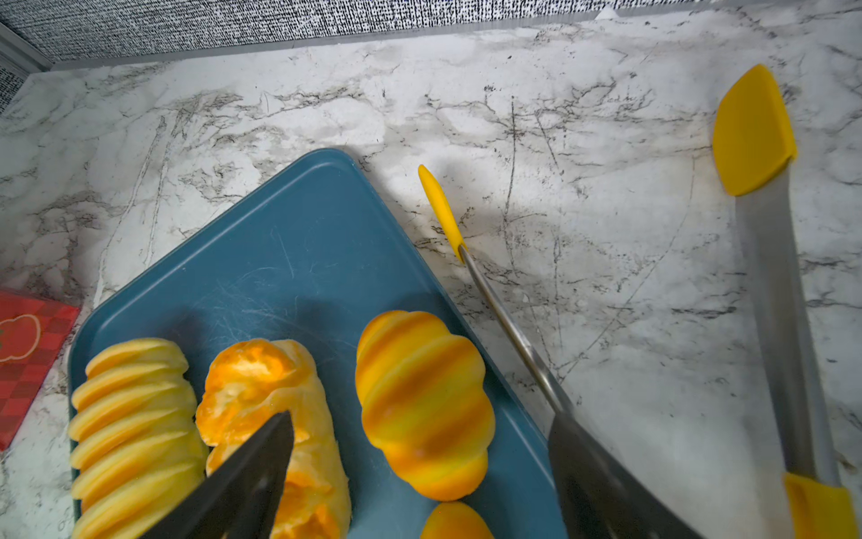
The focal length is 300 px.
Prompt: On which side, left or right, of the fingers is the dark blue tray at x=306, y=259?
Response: left

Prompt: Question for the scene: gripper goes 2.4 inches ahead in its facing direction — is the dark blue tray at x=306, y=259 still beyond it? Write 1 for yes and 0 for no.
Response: 1

